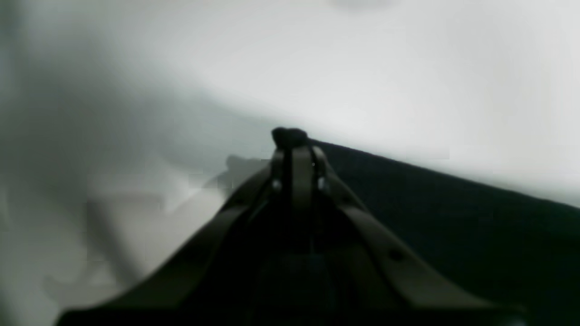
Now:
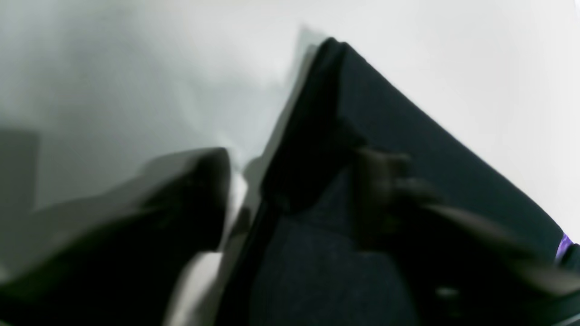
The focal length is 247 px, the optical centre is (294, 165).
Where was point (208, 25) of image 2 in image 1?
[205, 145]
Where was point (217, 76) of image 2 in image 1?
[216, 171]
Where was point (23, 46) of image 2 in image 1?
[128, 186]
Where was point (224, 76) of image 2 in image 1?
[220, 169]
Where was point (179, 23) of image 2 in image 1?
[191, 150]
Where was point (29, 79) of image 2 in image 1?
[133, 200]
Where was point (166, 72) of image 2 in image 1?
[190, 177]
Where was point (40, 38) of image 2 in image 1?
[134, 180]
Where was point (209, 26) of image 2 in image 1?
[206, 146]
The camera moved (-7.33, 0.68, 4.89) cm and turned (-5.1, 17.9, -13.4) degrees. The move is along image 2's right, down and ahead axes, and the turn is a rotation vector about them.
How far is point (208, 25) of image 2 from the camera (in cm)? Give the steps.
In image 1: (205, 145)
Lens distortion: small
With the camera's turn undone = (205, 145) rotated by (5.1, -17.9, 13.4) degrees = (113, 82)
Shift in x = 113 − 208 = -95 px
Pixels from centre = 113 − 294 = -181 px
Depth = (focal length × move right − pixels from centre × move ahead) / shift = (247 × (-7.33) − (-181) × 4.89) / (-95) = (-1810.51 − (-885.09)) / (-95) = -925.42 / (-95) = 9.7 cm
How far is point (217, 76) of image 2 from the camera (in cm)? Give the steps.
In image 1: (216, 171)
Lens distortion: small
With the camera's turn undone = (216, 171) rotated by (5.1, -17.9, 13.4) degrees = (122, 117)
Shift in x = 122 − 217 = -95 px
Pixels from centre = 122 − 294 = -172 px
Depth = (focal length × move right − pixels from centre × move ahead) / shift = (247 × (-7.33) − (-172) × 4.89) / (-95) = (-1810.51 − (-841.08)) / (-95) = -969.43 / (-95) = 10.2 cm
